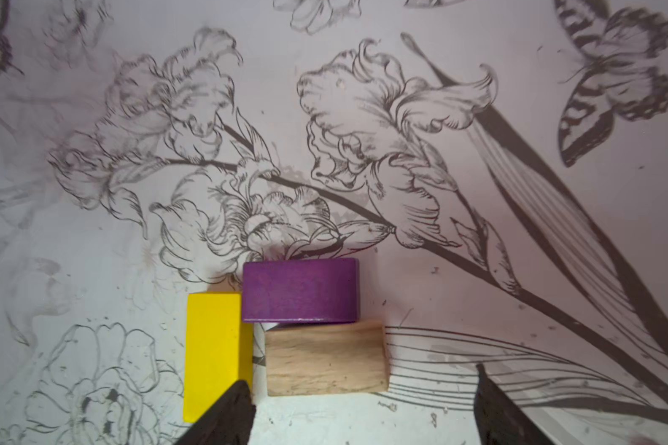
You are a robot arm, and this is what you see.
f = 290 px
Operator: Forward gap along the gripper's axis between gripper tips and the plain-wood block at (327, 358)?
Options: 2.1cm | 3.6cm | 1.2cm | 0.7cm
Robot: 3.6cm
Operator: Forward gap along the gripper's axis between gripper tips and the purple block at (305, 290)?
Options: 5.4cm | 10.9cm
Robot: 5.4cm
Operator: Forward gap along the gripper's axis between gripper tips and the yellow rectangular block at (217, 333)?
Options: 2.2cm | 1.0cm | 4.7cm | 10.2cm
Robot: 4.7cm
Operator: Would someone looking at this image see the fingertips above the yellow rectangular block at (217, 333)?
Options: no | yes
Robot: no
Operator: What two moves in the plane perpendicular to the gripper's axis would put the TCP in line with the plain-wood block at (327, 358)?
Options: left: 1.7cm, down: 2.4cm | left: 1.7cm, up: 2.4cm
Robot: left: 1.7cm, down: 2.4cm
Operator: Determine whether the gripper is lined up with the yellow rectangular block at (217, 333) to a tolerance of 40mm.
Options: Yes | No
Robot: No
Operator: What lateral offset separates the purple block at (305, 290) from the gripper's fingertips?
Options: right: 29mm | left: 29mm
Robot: left: 29mm
